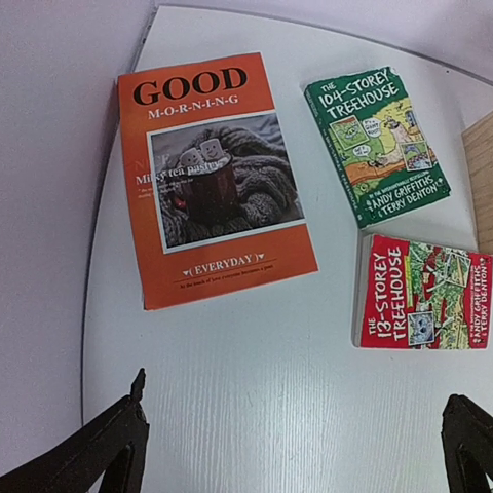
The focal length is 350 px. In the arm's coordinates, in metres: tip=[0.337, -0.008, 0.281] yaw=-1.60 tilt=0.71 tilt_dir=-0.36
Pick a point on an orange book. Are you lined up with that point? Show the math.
Orange book: pixel (219, 226)
Going straight down, the gripper lands at: (228, 346)
Offset right in the image ≈ -0.014 m
Offset up in the image ≈ 0.120 m
Image right, in the arm's axes = (cos(yaw), sin(yaw)) = (cos(-1.60), sin(-1.60)) = (-0.029, -1.000)
Image up, in the arm's axes = (-sin(yaw), cos(yaw)) = (1.000, -0.029)
Move = offset right · image right + offset up · image up = -0.014 · (-0.029, -1.000) + 0.120 · (1.000, -0.029) = (0.120, 0.011) m
New position = tip + move = (0.337, -0.008) + (0.120, 0.011) = (0.457, 0.003) m
Length of the move = √(0.120² + 0.011²) = 0.121 m
Lined up (within 0.02 m)? 0.121 ≥ 0.02, so no
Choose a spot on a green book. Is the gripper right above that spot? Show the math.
Green book: pixel (385, 161)
Going straight down, the gripper lands at: (228, 346)
Offset right in the image ≈ 0.181 m
Offset up in the image ≈ 0.218 m
Image right, in the arm's axes = (cos(yaw), sin(yaw)) = (cos(-1.60), sin(-1.60)) = (-0.029, -1.000)
Image up, in the arm's axes = (-sin(yaw), cos(yaw)) = (1.000, -0.029)
Move = offset right · image right + offset up · image up = 0.181 · (-0.029, -1.000) + 0.218 · (1.000, -0.029) = (0.213, -0.187) m
New position = tip + move = (0.337, -0.008) + (0.213, -0.187) = (0.550, -0.195) m
Length of the move = √(0.213² + (-0.187)²) = 0.283 m
Lined up (within 0.02 m)? 0.283 ≥ 0.02, so no
